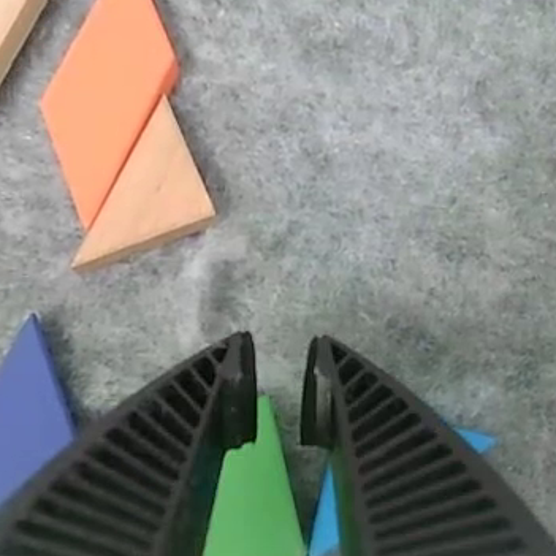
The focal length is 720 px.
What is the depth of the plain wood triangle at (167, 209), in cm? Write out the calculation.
Physical size: about 2.4 cm
Edge pixels: (116, 181), (202, 229)
Apparent size = sqrt((202 - 116)^2 + (229 - 181)^2) = 98 px
Distance = focal length * physical size / apparent size = 720 * 2.4 / 98 = 17.6 cm
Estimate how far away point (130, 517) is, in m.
0.09
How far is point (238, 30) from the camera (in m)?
0.20
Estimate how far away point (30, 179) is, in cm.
18.2
